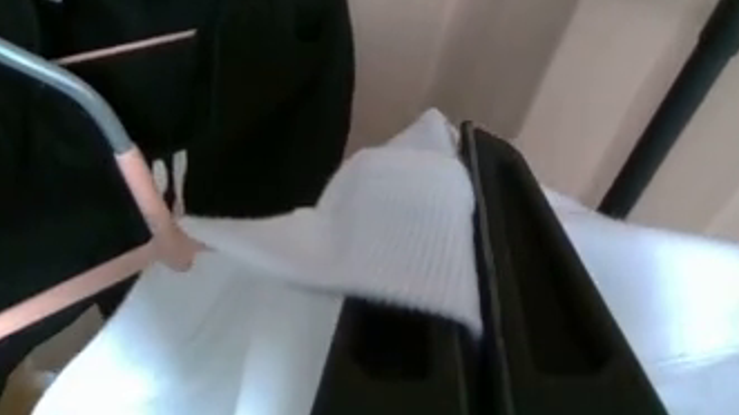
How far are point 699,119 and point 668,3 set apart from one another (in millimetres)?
139

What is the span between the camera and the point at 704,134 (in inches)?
28.99

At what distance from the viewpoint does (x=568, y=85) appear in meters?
0.736

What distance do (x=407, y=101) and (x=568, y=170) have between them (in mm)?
198

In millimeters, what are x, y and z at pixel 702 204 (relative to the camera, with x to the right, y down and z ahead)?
(373, -4, 796)

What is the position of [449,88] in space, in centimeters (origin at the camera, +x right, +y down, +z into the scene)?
(8.8, -13.0, 77.9)

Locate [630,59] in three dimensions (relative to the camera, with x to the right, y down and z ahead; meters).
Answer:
(0.258, -0.146, 0.697)

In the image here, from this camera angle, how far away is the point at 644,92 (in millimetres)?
723

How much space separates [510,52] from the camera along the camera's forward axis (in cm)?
72.8

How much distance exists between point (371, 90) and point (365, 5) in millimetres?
102

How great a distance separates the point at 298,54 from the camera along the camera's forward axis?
0.585 metres

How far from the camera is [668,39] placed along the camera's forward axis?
67.4 centimetres

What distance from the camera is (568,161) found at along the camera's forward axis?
80.3 cm

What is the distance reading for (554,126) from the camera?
77.3 cm

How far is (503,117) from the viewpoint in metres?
0.780
